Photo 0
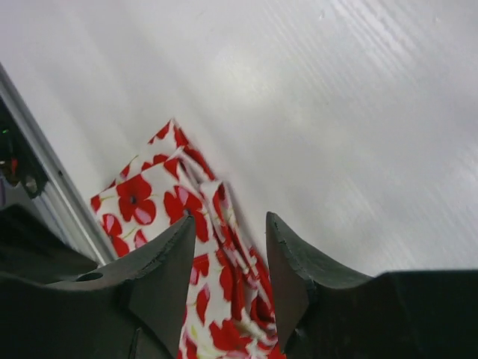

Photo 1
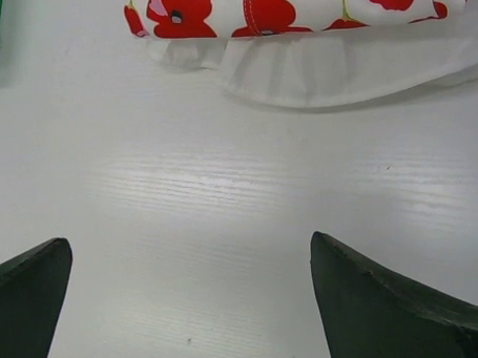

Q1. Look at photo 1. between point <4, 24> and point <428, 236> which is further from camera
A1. Point <4, 24>

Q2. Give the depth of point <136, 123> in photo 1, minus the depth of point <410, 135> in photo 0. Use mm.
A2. 200 mm

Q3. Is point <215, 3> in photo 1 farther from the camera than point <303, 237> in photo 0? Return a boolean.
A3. True

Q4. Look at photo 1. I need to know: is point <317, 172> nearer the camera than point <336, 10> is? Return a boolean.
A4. False

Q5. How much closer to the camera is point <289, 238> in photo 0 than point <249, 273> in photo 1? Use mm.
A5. 232 mm

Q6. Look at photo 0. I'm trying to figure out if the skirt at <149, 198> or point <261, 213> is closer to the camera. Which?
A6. Point <261, 213>

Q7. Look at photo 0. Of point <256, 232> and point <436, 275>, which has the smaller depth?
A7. Point <436, 275>

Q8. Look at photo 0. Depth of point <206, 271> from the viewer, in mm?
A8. 280 mm

